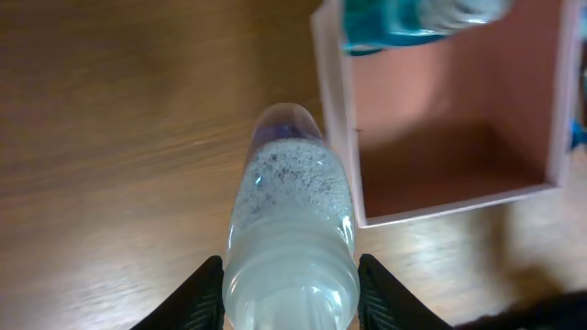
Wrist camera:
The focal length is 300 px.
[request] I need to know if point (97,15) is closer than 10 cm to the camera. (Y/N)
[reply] N
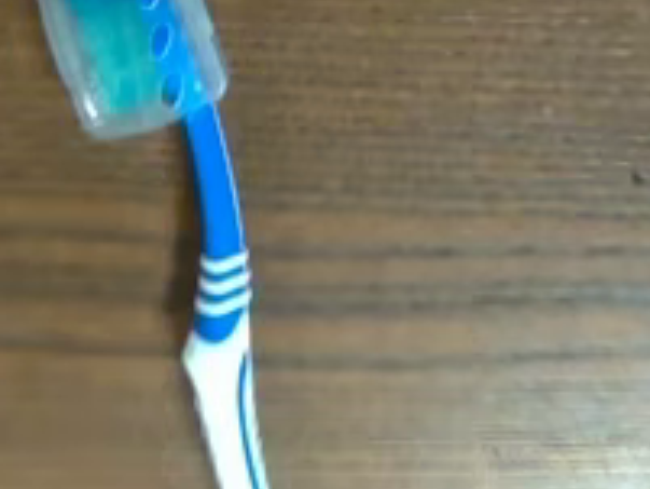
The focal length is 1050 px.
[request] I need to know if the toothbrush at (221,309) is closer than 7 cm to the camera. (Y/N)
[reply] N
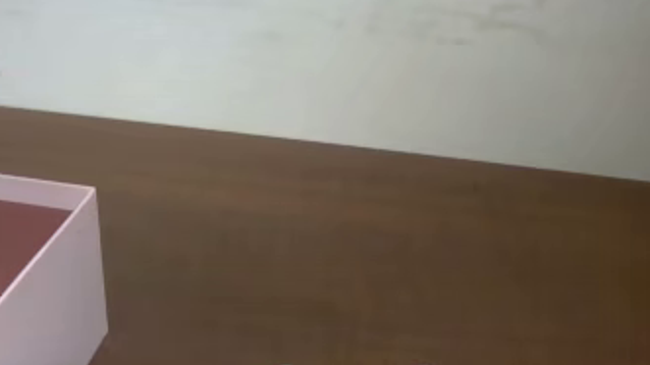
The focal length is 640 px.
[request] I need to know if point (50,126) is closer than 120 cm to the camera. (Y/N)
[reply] Y
